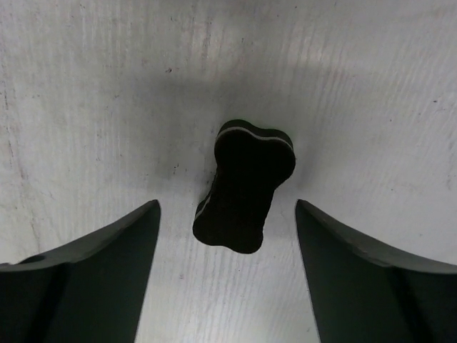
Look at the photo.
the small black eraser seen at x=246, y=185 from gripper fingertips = 0.019 metres
